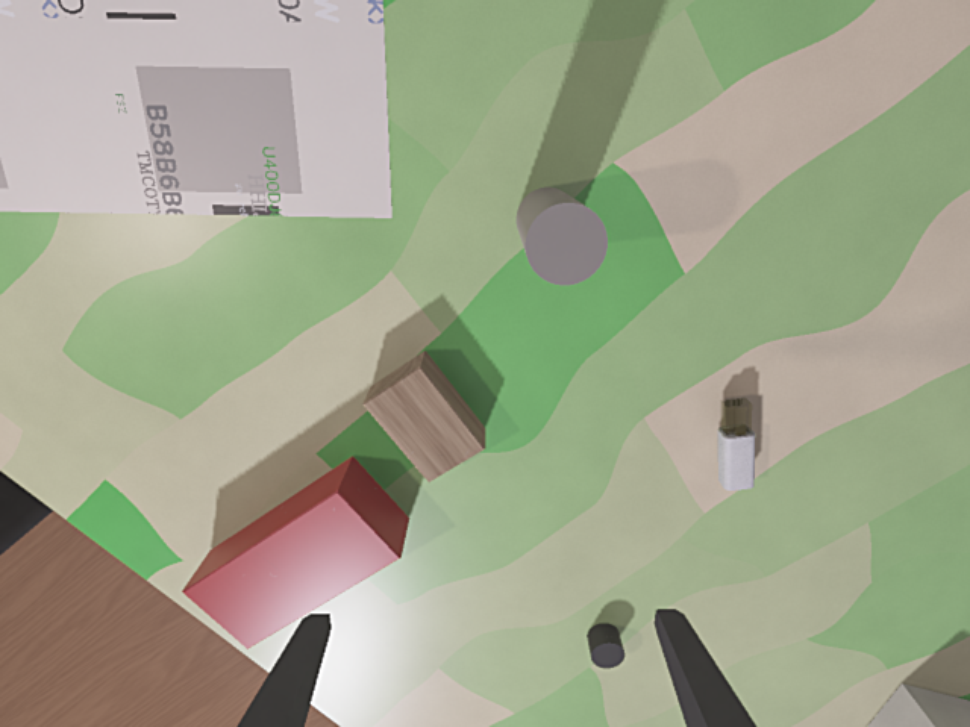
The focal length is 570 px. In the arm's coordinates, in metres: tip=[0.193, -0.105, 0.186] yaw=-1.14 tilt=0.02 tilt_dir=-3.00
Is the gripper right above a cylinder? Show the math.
Cylinder: at (561, 237)
Where the gripper would land: (490, 351)
Gap right in the picture ≈ 0.023 m
Gap up in the picture ≈ 0.061 m
Picture right, in the arm's axes = (cos(yaw), sin(yaw)) = (cos(-1.14), sin(-1.14)) = (0.418, -0.909)
Picture up, in the arm's axes = (-sin(yaw), cos(yaw)) = (0.909, 0.418)
Move = gap right × picture right + gap up × picture up = 0.023 × (0.418, -0.909) + 0.061 × (0.909, 0.418) = (0.065, 0.005) m
New position = tip + move = (0.193, -0.105) + (0.065, 0.005) = (0.258, -0.100) m
Distance to move = √(0.065² + 0.005²) = 0.065 m
Lined up (within 0.02 m)? 0.065 ≥ 0.02, so no
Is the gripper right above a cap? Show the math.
Cap: at (605, 645)
Where the gripper would land: (490, 351)
Gap right in the picture ≈ 0.059 m
Gap up in the picture ≈ -0.164 m
Picture right, in the arm's axes = (cos(yaw), sin(yaw)) = (cos(-1.14), sin(-1.14)) = (0.418, -0.909)
Picture up, in the arm's axes = (-sin(yaw), cos(yaw)) = (0.909, 0.418)
Move = gap right × picture right + gap up × picture up = 0.059 × (0.418, -0.909) + (-0.164) × (0.909, 0.418) = (-0.124, -0.122) m
New position = tip + move = (0.193, -0.105) + (-0.124, -0.122) = (0.069, -0.227) m
Distance to move = √((-0.124)² + (-0.122)²) = 0.174 m
Lined up (within 0.02 m)? 0.174 ≥ 0.02, so no
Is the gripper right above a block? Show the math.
Block: at (426, 417)
Where the gripper would land: (490, 351)
Gap right in the picture ≈ -0.028 m
Gap up in the picture ≈ -0.023 m
Picture right, in the arm's axes = (cos(yaw), sin(yaw)) = (cos(-1.14), sin(-1.14)) = (0.418, -0.909)
Picture up, in the arm's axes = (-sin(yaw), cos(yaw)) = (0.909, 0.418)
Move = gap right × picture right + gap up × picture up = -0.028 × (0.418, -0.909) + (-0.023) × (0.909, 0.418) = (-0.033, 0.016) m
New position = tip + move = (0.193, -0.105) + (-0.033, 0.016) = (0.160, -0.089) m
Distance to move = √((-0.033)² + 0.016²) = 0.037 m
Lined up (within 0.02 m)? 0.037 ≥ 0.02, so no
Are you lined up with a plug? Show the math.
Plug: at (737, 446)
Where the gripper would land: (490, 351)
Gap right in the picture ≈ 0.113 m
Gap up in the picture ≈ -0.043 m
Picture right, in the arm's axes = (cos(yaw), sin(yaw)) = (cos(-1.14), sin(-1.14)) = (0.418, -0.909)
Picture up, in the arm's axes = (-sin(yaw), cos(yaw)) = (0.909, 0.418)
Move = gap right × picture right + gap up × picture up = 0.113 × (0.418, -0.909) + (-0.043) × (0.909, 0.418) = (0.008, -0.121) m
New position = tip + move = (0.193, -0.105) + (0.008, -0.121) = (0.201, -0.226) m
Distance to move = √(0.008² + (-0.121)²) = 0.121 m
Lined up (within 0.02 m)? 0.121 ≥ 0.02, so no
